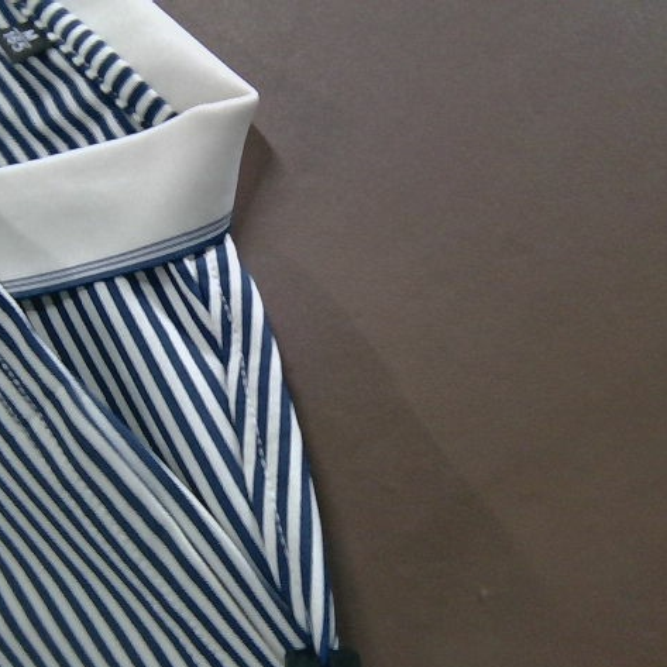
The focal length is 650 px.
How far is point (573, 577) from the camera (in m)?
0.178
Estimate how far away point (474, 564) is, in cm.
18.1
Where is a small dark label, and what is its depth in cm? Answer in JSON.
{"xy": [21, 41], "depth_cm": 20.8}
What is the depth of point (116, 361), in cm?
19.2
